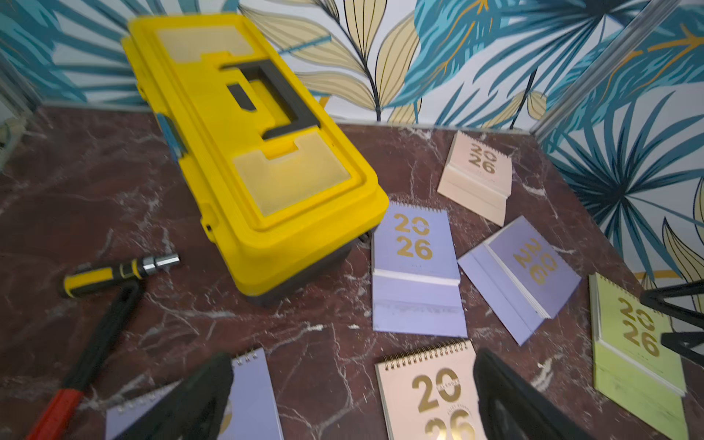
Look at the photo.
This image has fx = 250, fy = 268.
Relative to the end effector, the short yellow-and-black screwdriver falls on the left.
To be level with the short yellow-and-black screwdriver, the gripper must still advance 0.158 metres.
